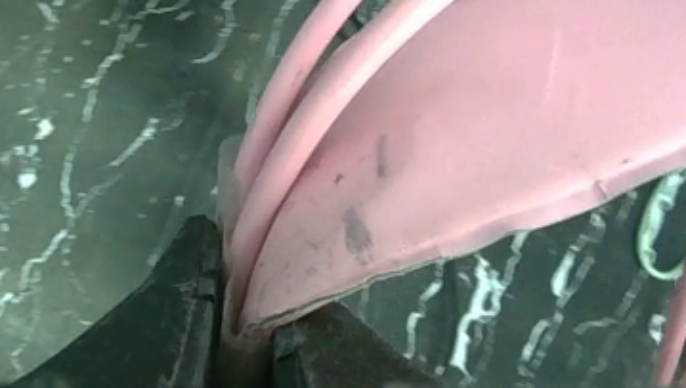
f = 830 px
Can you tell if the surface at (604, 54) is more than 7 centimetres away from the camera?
Yes.
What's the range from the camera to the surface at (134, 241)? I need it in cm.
36.6 centimetres.
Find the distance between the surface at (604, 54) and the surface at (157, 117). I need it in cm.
27.6 centimetres.
